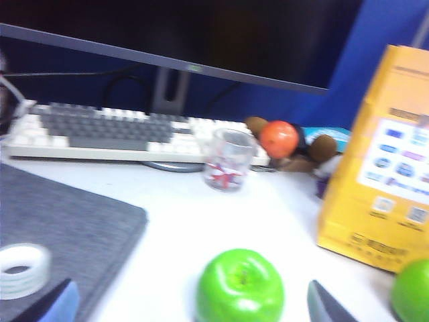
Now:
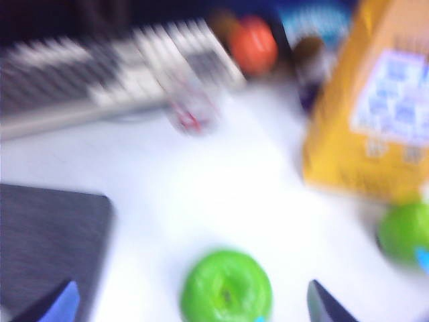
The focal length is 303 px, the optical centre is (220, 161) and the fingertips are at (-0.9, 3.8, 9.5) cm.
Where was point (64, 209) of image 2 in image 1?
[108, 206]
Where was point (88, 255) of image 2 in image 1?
[119, 240]
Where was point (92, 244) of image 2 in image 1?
[124, 233]
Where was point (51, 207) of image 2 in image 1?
[98, 202]
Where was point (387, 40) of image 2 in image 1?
[384, 108]
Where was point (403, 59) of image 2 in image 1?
[399, 123]
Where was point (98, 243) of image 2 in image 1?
[129, 234]
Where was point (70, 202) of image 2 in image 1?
[114, 203]
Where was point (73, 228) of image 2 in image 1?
[112, 220]
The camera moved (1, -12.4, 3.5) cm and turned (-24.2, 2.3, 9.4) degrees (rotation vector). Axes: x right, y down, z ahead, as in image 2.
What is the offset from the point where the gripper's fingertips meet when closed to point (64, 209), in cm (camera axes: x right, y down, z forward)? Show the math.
In image 1: (108, 206)
Lens distortion: small
Without the rotation = (108, 206) rotated by (24.2, -2.3, -9.4) degrees = (90, 96)
Shift in y = 96 - 209 = -113 px
Pixels from centre = 96 - 161 = -65 px
Depth = (focal length · move down - pixels from centre · move ahead) / shift = (303 · (-12.4) - (-65) · 3.5) / (-113) = (-3757.2 - (-227.5)) / (-113) = -3529.7 / (-113) = 31.2 cm
Right of the camera ≈ -15.9 cm
Down from the camera ≈ 4.9 cm
From the fingertips = (right, down, depth) - fingertips = (-15.9, 4.9, 31.2) - (-0.9, 3.8, 9.5) = (-15.0, 1.1, 21.7) cm
Between the fingers? no
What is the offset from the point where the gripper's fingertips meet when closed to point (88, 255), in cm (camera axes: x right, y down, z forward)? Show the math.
In image 1: (119, 240)
Lens distortion: small
Without the rotation = (119, 240) rotated by (24.2, -2.3, -9.4) degrees = (112, 127)
Shift in y = 127 - 255 = -128 px
Pixels from centre = 127 - 161 = -34 px
Depth = (focal length · move down - pixels from centre · move ahead) / shift = (303 · (-12.4) - (-34) · 3.5) / (-128) = (-3757.2 - (-119)) / (-128) = -3638.2 / (-128) = 28.4 cm
Right of the camera ≈ -12.2 cm
Down from the camera ≈ 8.7 cm
From the fingertips = (right, down, depth) - fingertips = (-12.2, 8.7, 28.4) - (-0.9, 3.8, 9.5) = (-11.3, 4.9, 18.9) cm
Between the fingers? no
